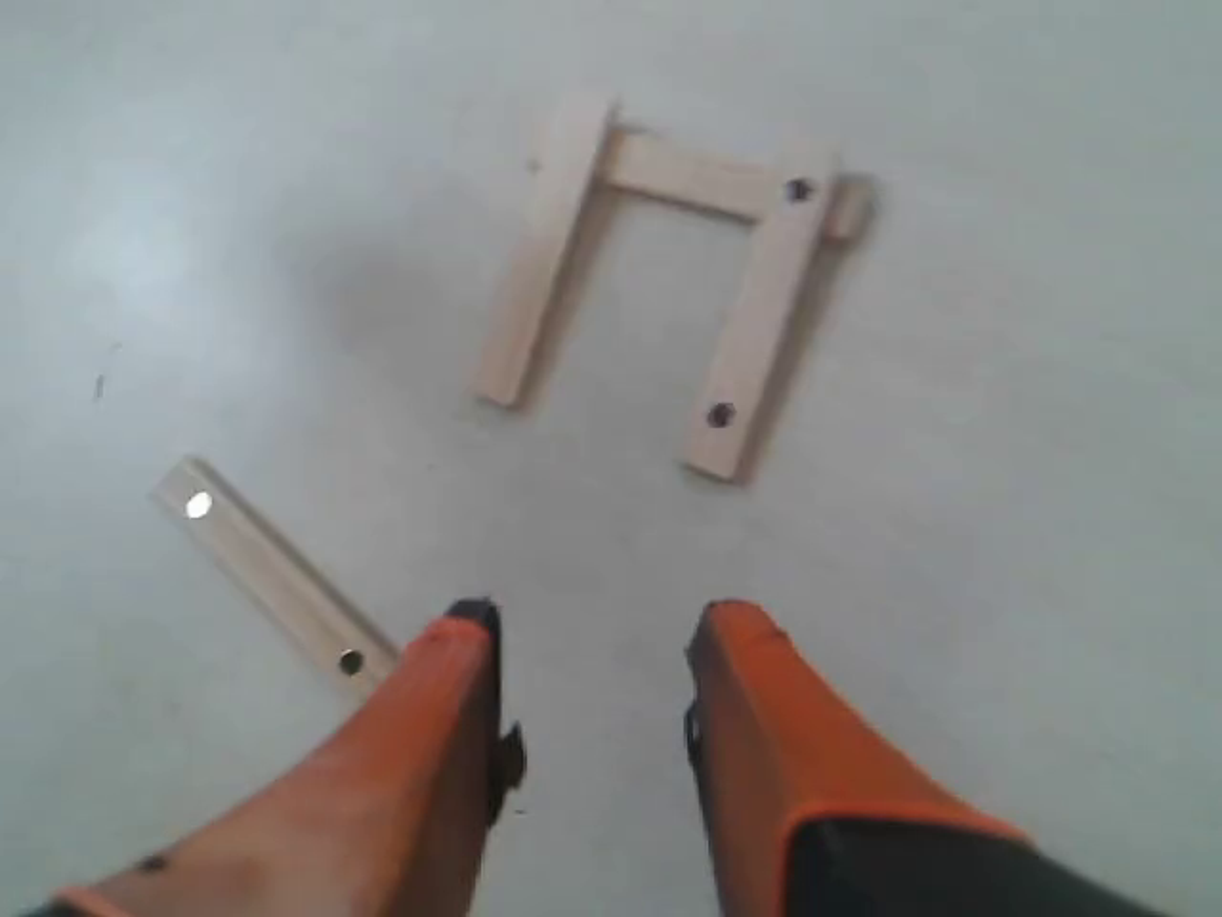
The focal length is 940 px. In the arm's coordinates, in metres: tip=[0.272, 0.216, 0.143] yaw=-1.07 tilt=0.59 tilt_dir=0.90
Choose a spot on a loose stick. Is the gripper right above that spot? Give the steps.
Loose stick: pixel (270, 574)
Going straight down, the gripper lands at: (735, 627)
Offset right in the image ~ -0.148 m
Offset up in the image ~ 0.014 m
Image right, in the arm's axes = (cos(yaw), sin(yaw)) = (cos(-1.07), sin(-1.07)) = (0.480, -0.877)
Image up, in the arm's axes = (-sin(yaw), cos(yaw)) = (0.877, 0.480)
Move = offset right * image right + offset up * image up = -0.148 * (0.480, -0.877) + 0.014 * (0.877, 0.480) = (-0.059, 0.137) m
Goal = tip + move = (0.272, 0.216) + (-0.059, 0.137) = (0.213, 0.353) m
Distance to move = sqrt((-0.059)**2 + 0.137**2) = 0.149 m
Lined up (within 0.02 m)? 0.149 >= 0.02, so no
